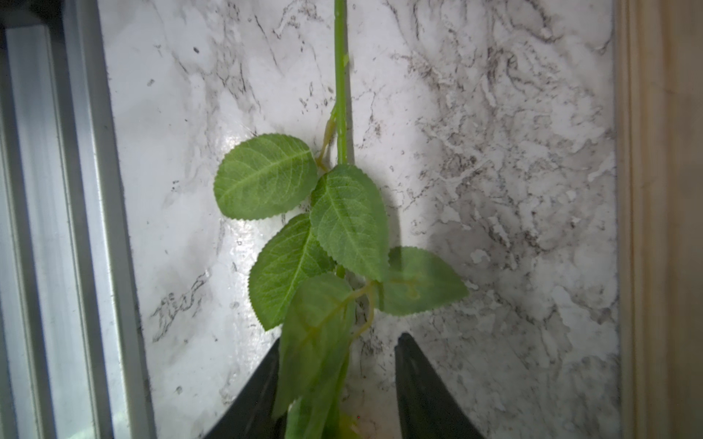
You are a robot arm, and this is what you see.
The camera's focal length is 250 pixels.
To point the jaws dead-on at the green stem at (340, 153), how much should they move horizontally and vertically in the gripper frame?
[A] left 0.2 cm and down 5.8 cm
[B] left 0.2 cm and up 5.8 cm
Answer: B
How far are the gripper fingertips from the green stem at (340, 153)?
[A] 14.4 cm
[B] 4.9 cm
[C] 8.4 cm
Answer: C
